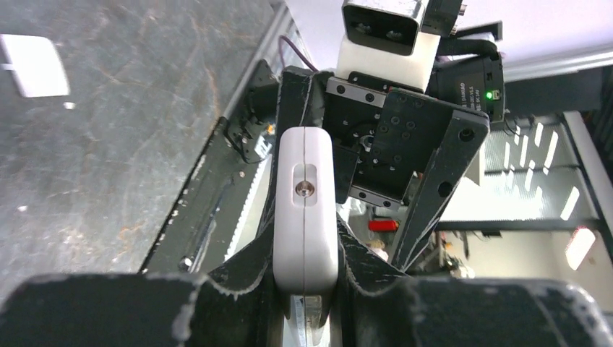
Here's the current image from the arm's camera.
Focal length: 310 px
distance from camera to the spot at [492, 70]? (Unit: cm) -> Somewhere near 23.5 centimeters.
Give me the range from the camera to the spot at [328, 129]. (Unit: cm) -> Estimated at 22.6 centimeters.
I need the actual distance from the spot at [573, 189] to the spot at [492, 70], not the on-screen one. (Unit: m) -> roughly 4.729 meters
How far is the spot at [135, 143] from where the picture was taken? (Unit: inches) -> The depth is 13.5 inches.
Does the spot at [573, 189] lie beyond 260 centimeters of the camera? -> Yes.
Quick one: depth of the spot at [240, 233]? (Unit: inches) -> Its depth is about 19.4 inches.
